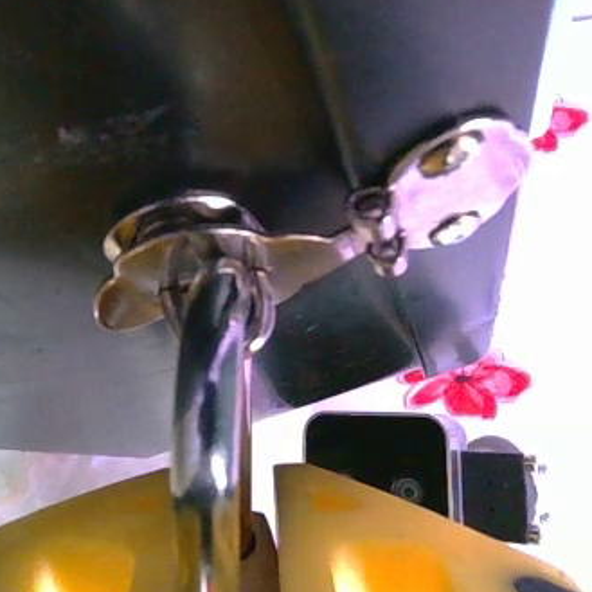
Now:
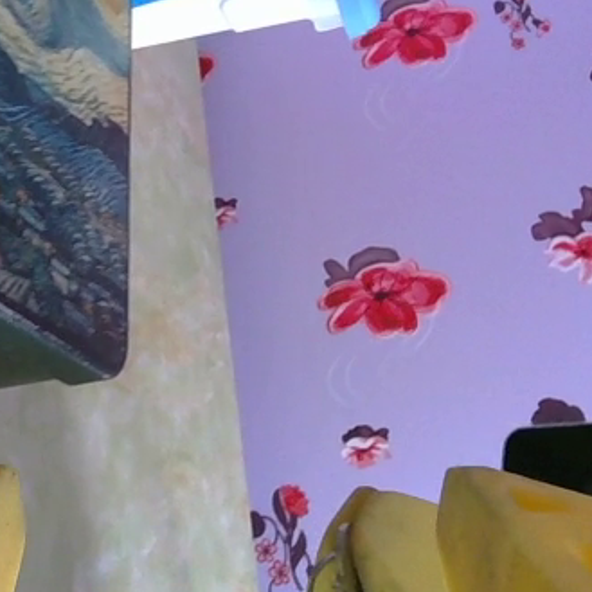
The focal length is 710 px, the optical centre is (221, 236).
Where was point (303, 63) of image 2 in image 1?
hidden
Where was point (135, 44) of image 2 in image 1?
hidden
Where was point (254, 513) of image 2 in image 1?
hidden
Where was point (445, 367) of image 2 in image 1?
hidden
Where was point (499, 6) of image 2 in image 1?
out of view
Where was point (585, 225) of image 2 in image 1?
out of view
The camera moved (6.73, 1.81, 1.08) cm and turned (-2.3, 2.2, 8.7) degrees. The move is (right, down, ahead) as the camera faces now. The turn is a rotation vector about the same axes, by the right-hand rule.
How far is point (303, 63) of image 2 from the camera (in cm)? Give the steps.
In image 1: hidden, so can't triangulate
Estimated depth ≈ 75.8 cm
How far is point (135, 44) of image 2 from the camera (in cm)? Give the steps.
In image 1: hidden, so can't triangulate
Estimated depth ≈ 41.0 cm
